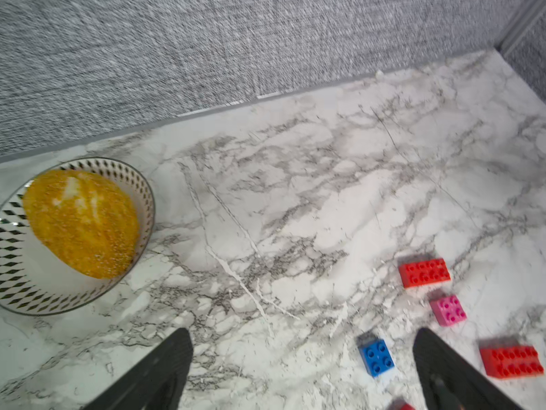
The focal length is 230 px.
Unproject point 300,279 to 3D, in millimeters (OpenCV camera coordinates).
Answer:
(40, 100, 322)

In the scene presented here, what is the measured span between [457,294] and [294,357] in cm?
24.9

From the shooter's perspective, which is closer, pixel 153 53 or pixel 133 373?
pixel 133 373

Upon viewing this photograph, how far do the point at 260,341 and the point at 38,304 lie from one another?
267 millimetres

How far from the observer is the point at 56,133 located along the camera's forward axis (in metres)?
0.42

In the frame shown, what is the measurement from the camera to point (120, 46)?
0.37 metres

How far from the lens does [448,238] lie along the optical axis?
1.097 ft

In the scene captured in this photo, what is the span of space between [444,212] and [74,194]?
0.52m

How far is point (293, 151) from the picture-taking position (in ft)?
1.32

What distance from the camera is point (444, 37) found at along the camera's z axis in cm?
47.4

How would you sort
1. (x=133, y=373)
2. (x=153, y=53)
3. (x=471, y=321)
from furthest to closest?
(x=153, y=53) > (x=471, y=321) > (x=133, y=373)

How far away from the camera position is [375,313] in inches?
11.84

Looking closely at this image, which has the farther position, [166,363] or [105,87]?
[105,87]

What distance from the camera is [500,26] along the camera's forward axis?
1.593 ft

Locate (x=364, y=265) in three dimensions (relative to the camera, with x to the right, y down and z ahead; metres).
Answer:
(0.136, 0.084, 0.325)

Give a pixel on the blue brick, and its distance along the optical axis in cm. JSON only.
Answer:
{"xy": [377, 357], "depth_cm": 26.8}

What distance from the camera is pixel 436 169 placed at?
380mm

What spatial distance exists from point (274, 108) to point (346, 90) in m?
0.15
